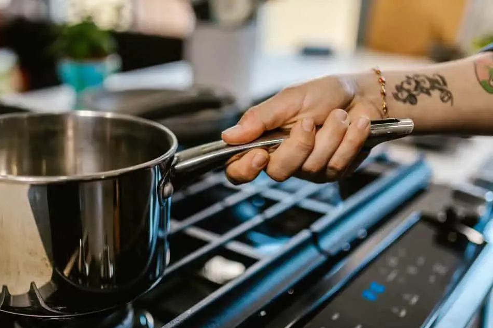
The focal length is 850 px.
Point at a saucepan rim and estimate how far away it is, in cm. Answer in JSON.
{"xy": [61, 177], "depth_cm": 56.1}
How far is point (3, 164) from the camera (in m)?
0.726
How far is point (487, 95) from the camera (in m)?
0.766
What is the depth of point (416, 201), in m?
0.939
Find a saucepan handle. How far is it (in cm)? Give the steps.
Pixel: (268, 140)
Opposite edges: (173, 163), (412, 126)
Size in pixels = √((412 - 173)² + (163 - 126)²) = 242 px
Physical size ≈ 18.1 cm
Depth = focal length · physical size / size in pixels = 850 · 18.1 / 242 = 63.6 cm
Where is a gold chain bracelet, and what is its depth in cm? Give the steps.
Pixel: (382, 92)
Opposite edges: (378, 67), (386, 117)
Size in pixels = √((386 - 378)² + (117 - 67)²) = 51 px
Physical size ≈ 4.5 cm
Depth = focal length · physical size / size in pixels = 850 · 4.5 / 51 = 75.0 cm
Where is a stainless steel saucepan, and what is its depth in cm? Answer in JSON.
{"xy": [75, 204], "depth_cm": 57.4}
